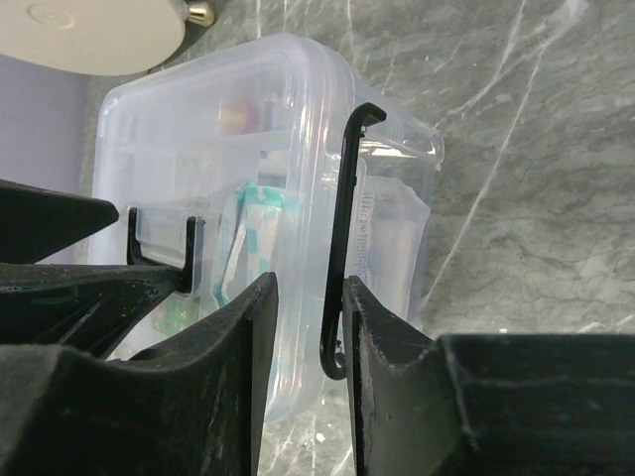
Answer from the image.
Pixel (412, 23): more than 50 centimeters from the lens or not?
no

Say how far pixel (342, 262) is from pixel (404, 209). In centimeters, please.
11.5 centimeters

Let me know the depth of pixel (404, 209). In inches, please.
9.8 inches

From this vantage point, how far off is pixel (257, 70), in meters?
0.173 meters

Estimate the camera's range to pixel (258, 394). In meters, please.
0.100 meters

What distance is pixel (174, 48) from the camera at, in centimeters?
44.3 centimeters

